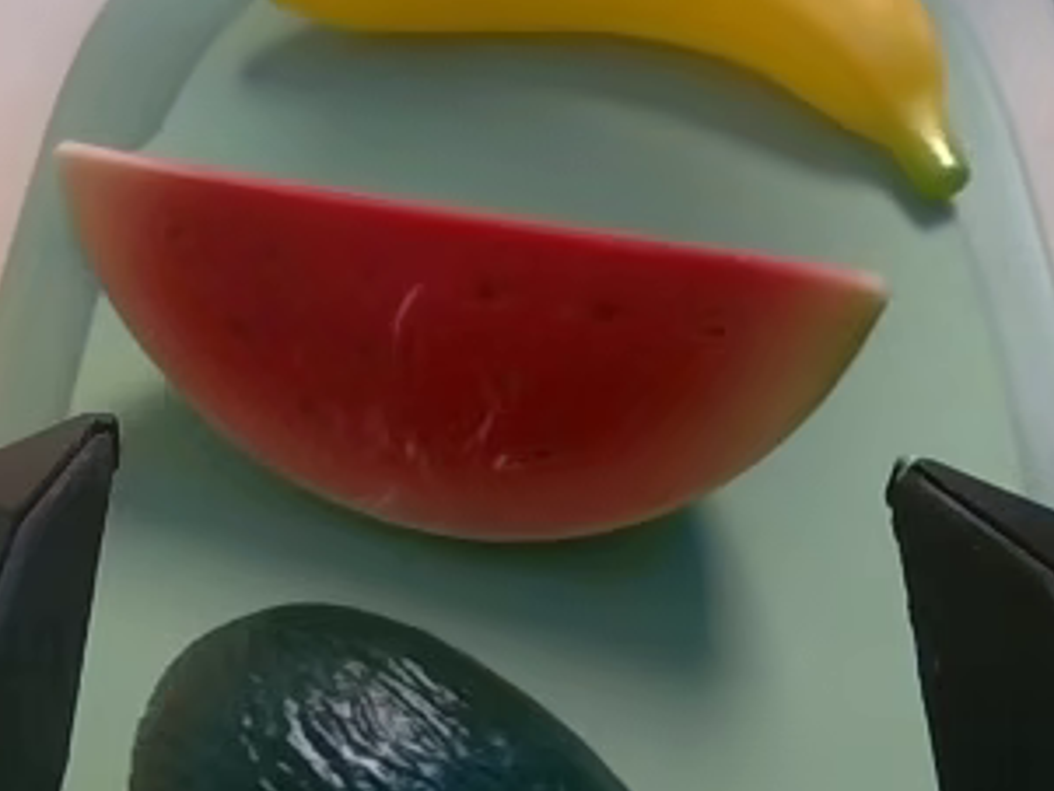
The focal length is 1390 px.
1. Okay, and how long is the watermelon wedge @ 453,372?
around 10.5 centimeters
